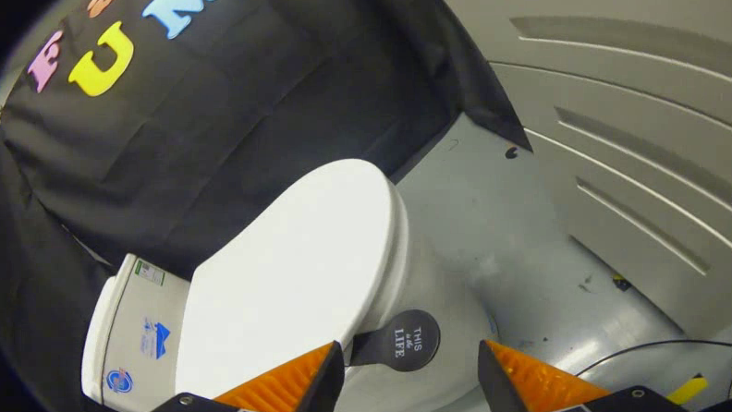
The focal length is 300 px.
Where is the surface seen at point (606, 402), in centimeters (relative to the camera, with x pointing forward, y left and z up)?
(5.1, -7.1, -7.0)

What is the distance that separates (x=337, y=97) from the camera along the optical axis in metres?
1.033

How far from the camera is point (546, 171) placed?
388 millimetres

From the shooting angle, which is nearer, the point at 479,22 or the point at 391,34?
the point at 479,22

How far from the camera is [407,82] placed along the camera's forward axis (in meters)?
1.080

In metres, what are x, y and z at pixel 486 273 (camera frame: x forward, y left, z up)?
(0.609, -0.261, -0.170)

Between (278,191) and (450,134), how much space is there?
69.5cm

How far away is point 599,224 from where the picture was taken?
0.338 m

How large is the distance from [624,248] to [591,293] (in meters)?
0.190

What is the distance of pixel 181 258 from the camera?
3.534 ft

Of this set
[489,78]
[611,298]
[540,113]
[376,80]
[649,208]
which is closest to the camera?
[649,208]

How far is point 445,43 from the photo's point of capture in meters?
0.947

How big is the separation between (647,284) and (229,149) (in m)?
1.219

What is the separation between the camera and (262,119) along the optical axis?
99.9 cm

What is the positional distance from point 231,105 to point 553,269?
111.4 cm

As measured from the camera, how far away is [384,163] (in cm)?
119.2

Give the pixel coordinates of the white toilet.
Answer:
(414, 295)

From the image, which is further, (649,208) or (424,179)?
(424,179)

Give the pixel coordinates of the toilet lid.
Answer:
(296, 277)
